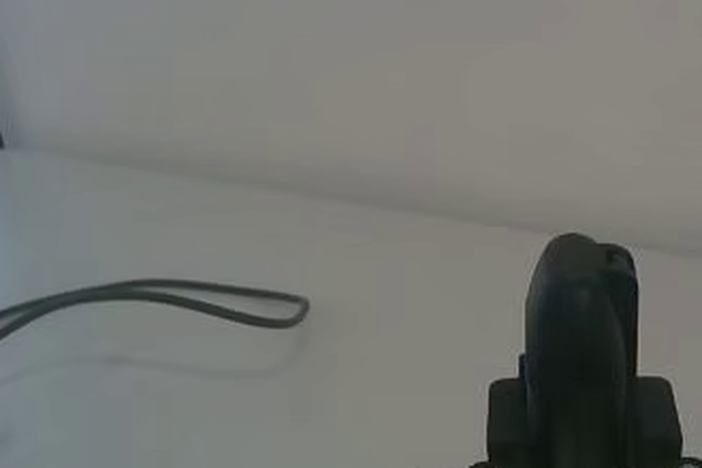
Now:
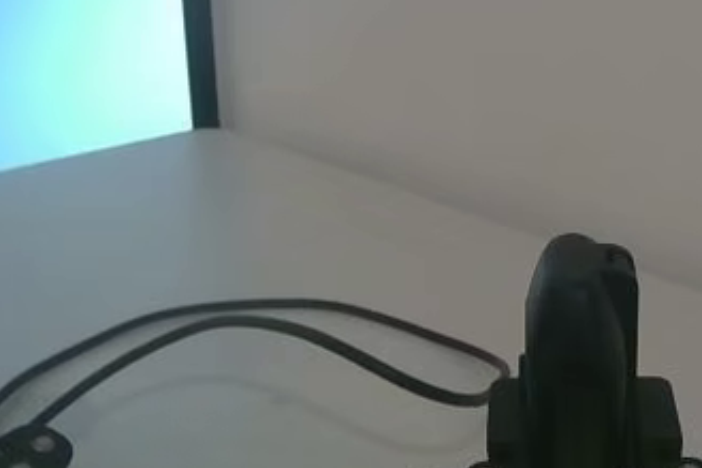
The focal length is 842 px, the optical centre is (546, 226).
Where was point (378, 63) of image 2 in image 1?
[155, 67]
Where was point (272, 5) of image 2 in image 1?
[38, 24]
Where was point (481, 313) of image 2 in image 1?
[282, 268]
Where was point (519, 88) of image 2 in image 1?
[288, 74]
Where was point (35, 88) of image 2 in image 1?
out of view
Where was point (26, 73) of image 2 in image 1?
out of view
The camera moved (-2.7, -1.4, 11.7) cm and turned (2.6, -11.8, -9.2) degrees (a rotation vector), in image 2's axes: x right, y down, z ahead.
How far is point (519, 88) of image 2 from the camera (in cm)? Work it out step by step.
Same point in image 1: (288, 74)
Lens distortion: small
Corrected for the turn = (288, 74) rotated by (-2.6, 11.8, 9.2) degrees = (492, 94)
Disparity in x = 492 - 519 = -27 px
Pixels from centre = 492 - 546 = -54 px
Depth = (focal length · move right - pixels from centre · move ahead) / disparity = (842 · (-2.7) - (-54) · 11.7) / (-27) = (-2273.4 - (-631.8)) / (-27) = -1641.6 / (-27) = 60.8 cm
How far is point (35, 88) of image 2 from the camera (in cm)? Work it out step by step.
Same point in image 1: out of view, so can't triangulate
Depth ≈ 114.5 cm
